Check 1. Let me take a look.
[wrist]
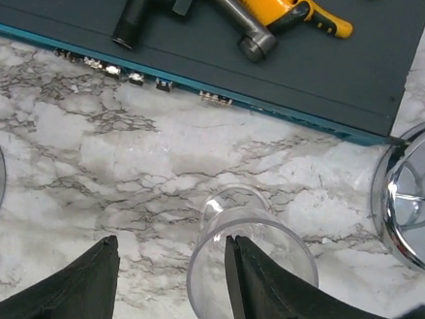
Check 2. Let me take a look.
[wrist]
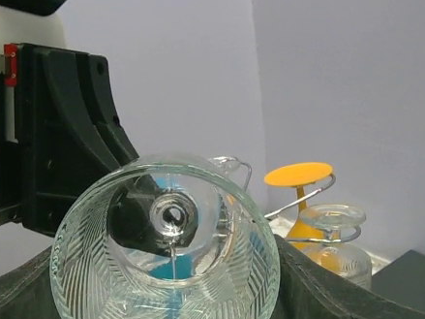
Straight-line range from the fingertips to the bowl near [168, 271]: 1.1 centimeters.
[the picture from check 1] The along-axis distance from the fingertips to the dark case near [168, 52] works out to 21.4 centimeters.
